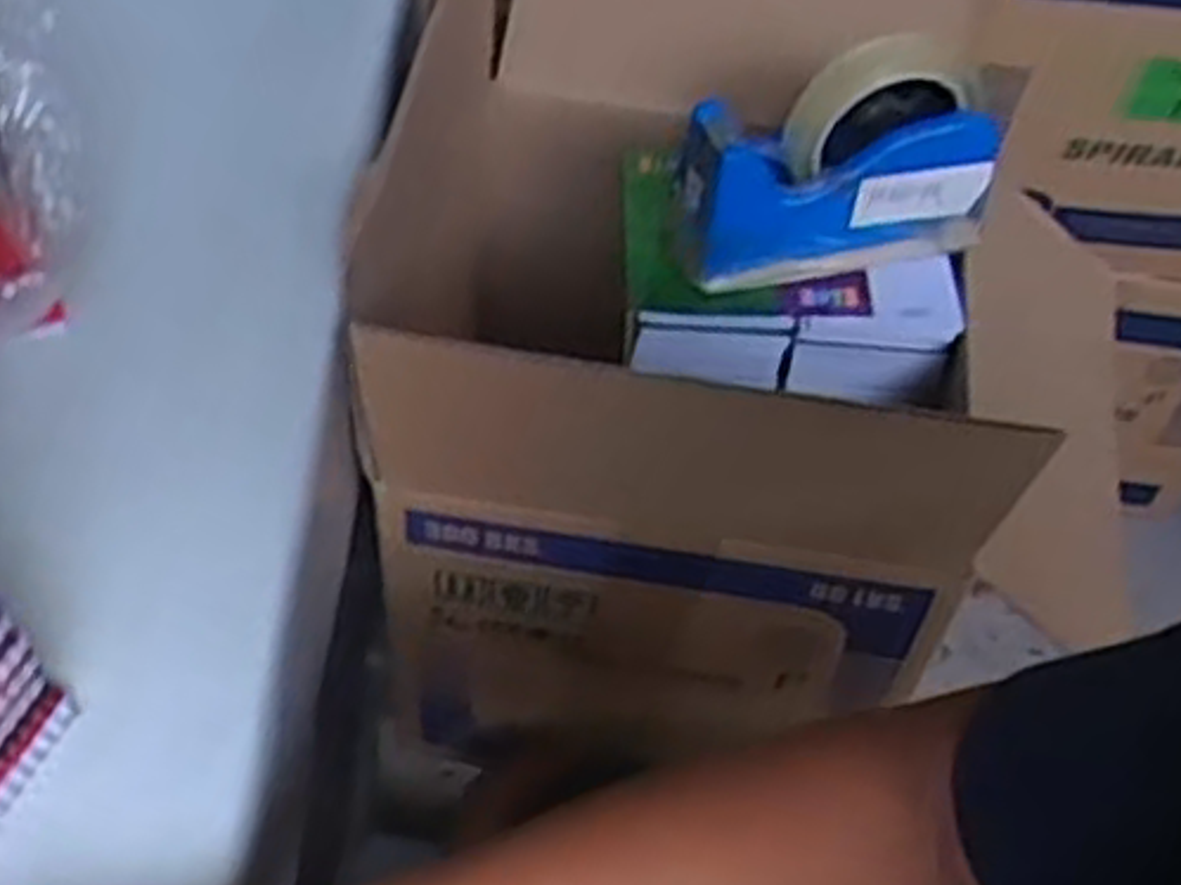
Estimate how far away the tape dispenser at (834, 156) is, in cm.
71.0
